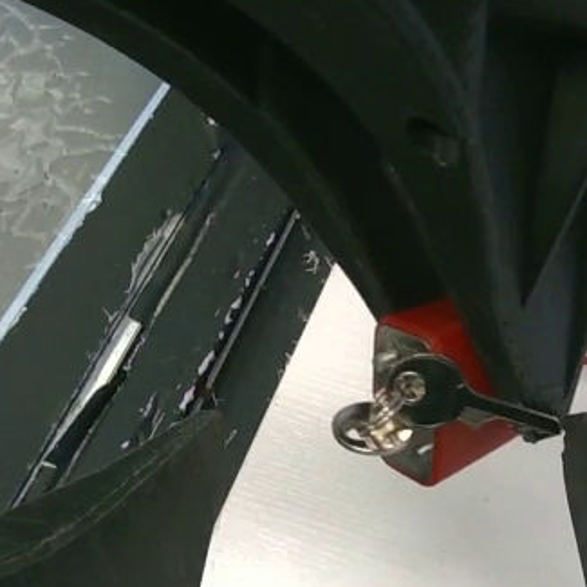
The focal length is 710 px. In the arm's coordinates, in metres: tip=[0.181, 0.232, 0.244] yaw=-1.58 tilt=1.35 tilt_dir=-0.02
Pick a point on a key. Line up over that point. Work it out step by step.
Key: pixel (434, 391)
Going straight down, the gripper lands at: (391, 432)
Gap right in the image ~ 0.008 m
Gap up in the image ~ -0.001 m
Image right, in the arm's axes = (cos(yaw), sin(yaw)) = (cos(-1.58), sin(-1.58)) = (-0.009, -1.000)
Image up, in the arm's axes = (-sin(yaw), cos(yaw)) = (1.000, -0.009)
Move = gap right * image right + gap up * image up = 0.008 * (-0.009, -1.000) + (-0.001) * (1.000, -0.009) = (-0.001, -0.008) m
Target = tip + move = (0.181, 0.232) + (-0.001, -0.008) = (0.180, 0.224) m
Length of the move = sqrt((-0.001)**2 + (-0.008)**2) = 0.008 m
Lined up already (within 0.02 m)? 0.008 < 0.02, so yes
